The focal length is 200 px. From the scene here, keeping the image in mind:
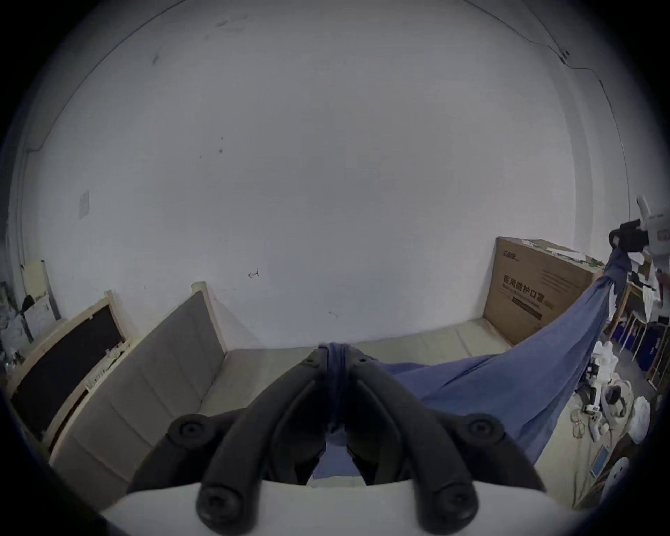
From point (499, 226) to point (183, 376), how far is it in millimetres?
1603

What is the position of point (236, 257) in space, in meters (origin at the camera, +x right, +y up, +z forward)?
(-0.424, 0.051, 0.785)

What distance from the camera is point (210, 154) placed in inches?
25.10

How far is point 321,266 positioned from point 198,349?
0.639 metres

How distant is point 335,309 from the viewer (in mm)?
892

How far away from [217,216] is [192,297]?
359mm

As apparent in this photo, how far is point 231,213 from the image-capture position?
2.385 feet

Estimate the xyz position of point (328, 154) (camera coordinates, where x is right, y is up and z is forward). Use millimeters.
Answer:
(-27, 443, 687)

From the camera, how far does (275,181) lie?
0.705 m

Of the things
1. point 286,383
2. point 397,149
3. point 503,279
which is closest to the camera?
point 286,383

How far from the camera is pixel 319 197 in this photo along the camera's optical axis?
73.9 centimetres

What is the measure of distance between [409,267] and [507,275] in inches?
23.12

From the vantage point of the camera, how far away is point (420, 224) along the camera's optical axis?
2.621ft

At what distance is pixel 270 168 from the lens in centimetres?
68.6

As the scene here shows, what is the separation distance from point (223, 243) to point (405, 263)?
80.1cm

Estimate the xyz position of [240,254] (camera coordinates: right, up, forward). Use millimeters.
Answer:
(-404, 62, 784)

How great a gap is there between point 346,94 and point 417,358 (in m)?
1.171

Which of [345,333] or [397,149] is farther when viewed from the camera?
[345,333]

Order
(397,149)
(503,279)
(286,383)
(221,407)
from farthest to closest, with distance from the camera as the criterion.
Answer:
(503,279) > (397,149) > (221,407) > (286,383)

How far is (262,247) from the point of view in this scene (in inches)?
30.84

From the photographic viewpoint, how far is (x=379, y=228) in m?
0.793

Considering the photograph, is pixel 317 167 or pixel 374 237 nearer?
pixel 317 167
